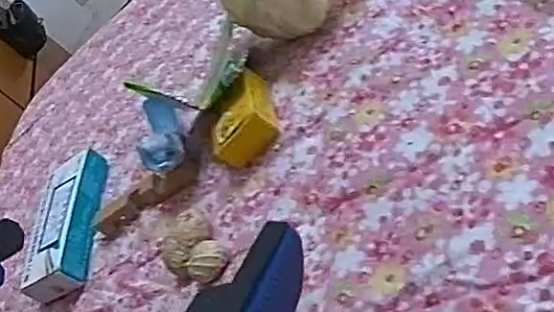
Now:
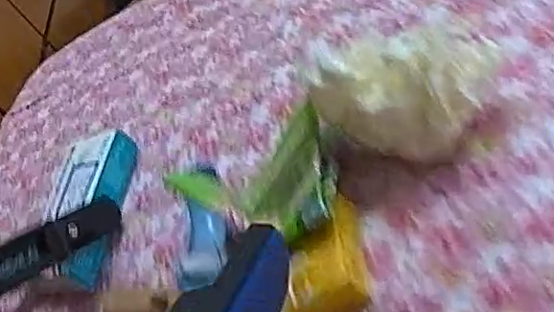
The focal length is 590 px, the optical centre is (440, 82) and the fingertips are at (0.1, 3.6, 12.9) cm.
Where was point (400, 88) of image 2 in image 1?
out of view
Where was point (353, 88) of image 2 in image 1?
out of view
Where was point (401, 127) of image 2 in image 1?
[284, 6]
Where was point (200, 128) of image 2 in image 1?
[159, 83]
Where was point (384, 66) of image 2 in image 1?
out of view
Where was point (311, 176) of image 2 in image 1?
[228, 57]
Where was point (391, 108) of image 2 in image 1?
out of view
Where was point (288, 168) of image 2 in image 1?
[216, 65]
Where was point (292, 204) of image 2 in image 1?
[216, 79]
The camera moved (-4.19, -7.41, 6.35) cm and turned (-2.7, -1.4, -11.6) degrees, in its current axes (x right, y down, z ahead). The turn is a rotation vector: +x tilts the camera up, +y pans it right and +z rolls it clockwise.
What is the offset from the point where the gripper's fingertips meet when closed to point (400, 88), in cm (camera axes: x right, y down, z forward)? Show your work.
Same point in image 1: out of view, so can't triangulate
Depth ≈ 18.6 cm
Right of the camera = (x - centre x) × depth / focal length = (400 - 440) × 18.6 / 590 = -1.3 cm
Down from the camera = (y - centre y) × depth / focal length = (88 - 82) × 18.6 / 590 = 0.2 cm
From the fingertips = (right, down, depth) - fingertips = (-1.3, 0.2, 18.6) - (0.1, 3.6, 12.9) = (-1.4, -3.4, 5.7) cm
Between the fingers? no
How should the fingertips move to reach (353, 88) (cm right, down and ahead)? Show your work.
Same point in image 1: out of view, so can't triangulate
Depth ≈ 18.9 cm
Right of the camera = (x - centre x) × depth / focal length = (353 - 440) × 18.9 / 590 = -2.8 cm
Down from the camera = (y - centre y) × depth / focal length = (88 - 82) × 18.9 / 590 = 0.2 cm
From the fingertips = (right, down, depth) - fingertips = (-2.8, 0.2, 18.9) - (0.1, 3.6, 12.9) = (-2.9, -3.4, 6.0) cm
Between the fingers? no
